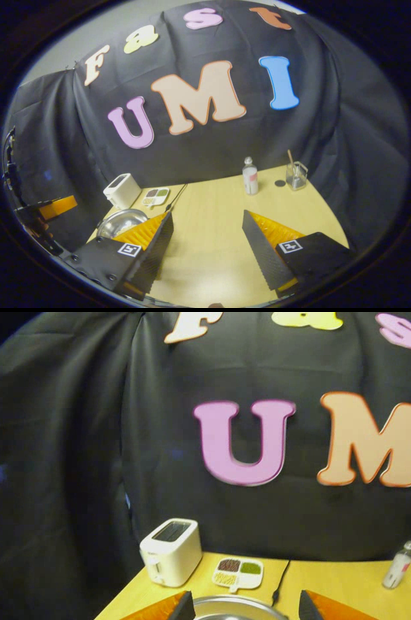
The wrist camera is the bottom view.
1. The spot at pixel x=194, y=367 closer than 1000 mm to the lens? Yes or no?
Yes
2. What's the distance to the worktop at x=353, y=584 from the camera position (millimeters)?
436
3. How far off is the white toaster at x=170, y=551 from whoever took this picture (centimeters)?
52.4
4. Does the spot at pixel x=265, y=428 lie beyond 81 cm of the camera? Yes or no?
No
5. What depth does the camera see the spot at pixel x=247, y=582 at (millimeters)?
524
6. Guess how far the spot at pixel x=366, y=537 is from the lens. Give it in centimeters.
51.2
